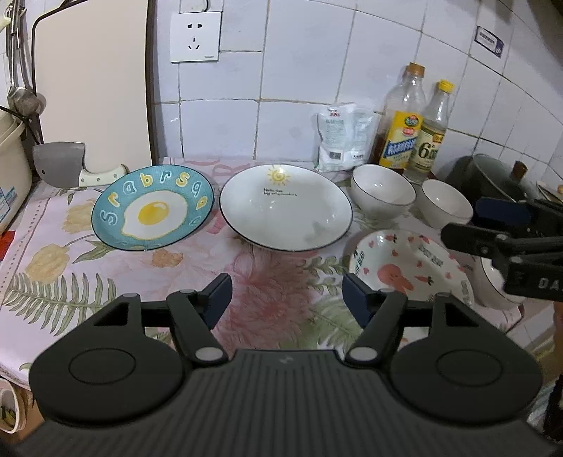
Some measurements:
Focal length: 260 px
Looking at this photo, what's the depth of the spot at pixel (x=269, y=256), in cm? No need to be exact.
36 centimeters
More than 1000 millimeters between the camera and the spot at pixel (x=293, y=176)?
nope
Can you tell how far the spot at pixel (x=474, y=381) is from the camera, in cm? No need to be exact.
4 centimeters
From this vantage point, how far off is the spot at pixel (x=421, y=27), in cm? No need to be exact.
37 centimeters
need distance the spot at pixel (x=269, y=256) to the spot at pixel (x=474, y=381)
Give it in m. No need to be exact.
0.32 meters
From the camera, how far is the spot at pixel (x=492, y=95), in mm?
472 millimeters
